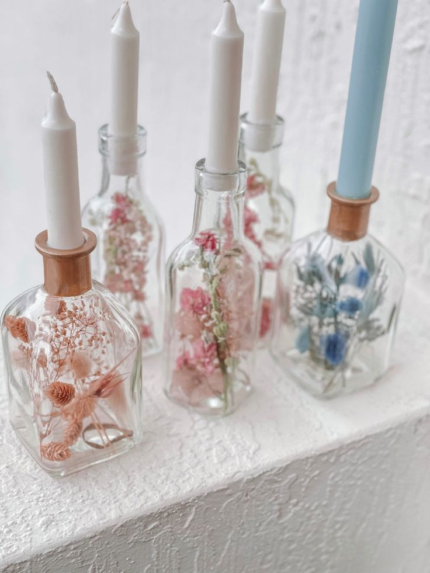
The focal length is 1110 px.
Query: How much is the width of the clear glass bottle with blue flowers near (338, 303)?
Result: Approximately 7.4 centimetres.
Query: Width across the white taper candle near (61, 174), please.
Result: About 1.6 centimetres.
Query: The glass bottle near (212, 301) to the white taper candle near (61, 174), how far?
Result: Roughly 12.4 centimetres in a straight line.
